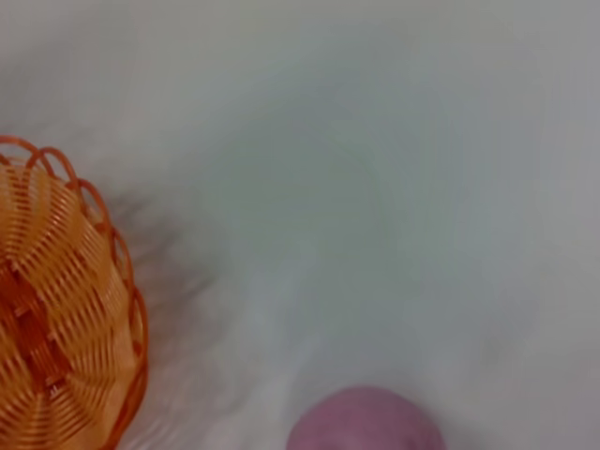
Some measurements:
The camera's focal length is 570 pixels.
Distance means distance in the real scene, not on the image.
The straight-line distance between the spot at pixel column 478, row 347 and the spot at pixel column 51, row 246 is 21.4 cm.
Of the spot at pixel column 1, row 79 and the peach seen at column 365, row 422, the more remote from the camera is the spot at pixel column 1, row 79.
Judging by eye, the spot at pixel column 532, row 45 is 33.5 cm from the camera.
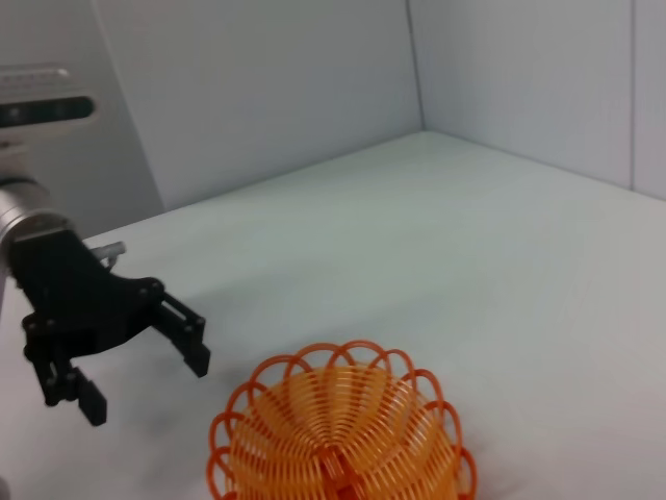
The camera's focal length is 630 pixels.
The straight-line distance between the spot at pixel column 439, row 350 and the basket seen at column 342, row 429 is 9.9 cm.
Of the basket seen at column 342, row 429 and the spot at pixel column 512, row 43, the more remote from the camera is the spot at pixel column 512, row 43.
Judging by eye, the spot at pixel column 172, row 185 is 84.2 cm from the camera.
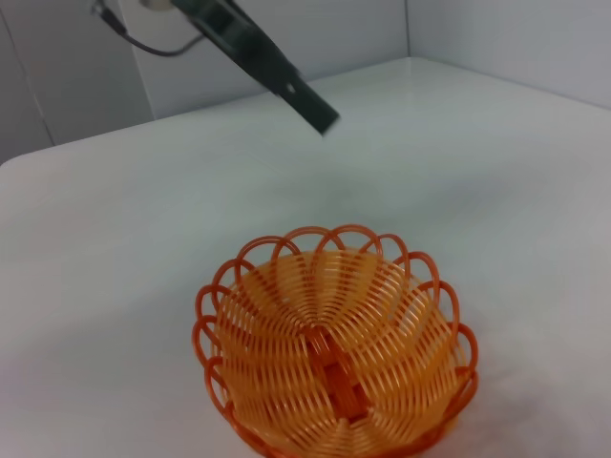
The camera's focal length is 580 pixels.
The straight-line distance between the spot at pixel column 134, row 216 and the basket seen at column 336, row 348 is 28.3 cm.
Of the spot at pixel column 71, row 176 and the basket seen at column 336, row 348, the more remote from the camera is the spot at pixel column 71, row 176.
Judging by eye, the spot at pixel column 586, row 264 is 35.1 cm from the camera.
